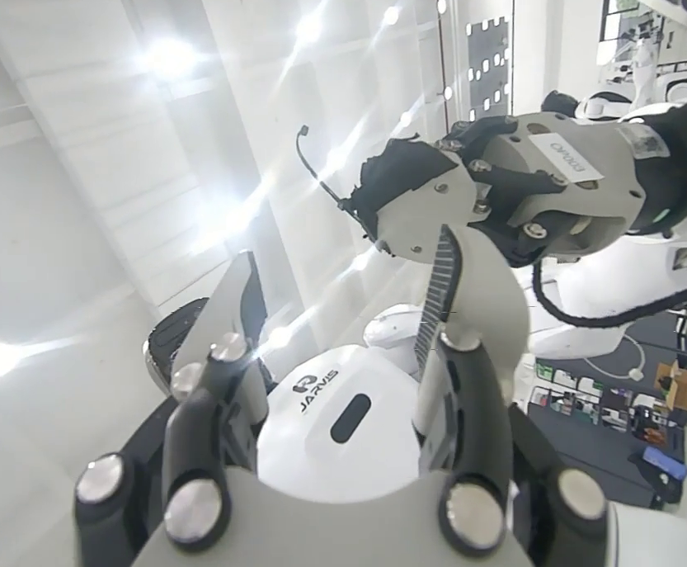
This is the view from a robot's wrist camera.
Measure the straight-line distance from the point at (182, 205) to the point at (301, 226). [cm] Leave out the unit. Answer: 150.4
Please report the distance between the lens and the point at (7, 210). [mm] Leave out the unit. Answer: 2302
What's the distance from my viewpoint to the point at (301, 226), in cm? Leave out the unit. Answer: 418.3
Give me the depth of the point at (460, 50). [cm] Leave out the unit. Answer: 585.2
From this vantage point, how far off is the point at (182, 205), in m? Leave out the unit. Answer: 2.929
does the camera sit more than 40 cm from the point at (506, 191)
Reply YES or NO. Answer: NO
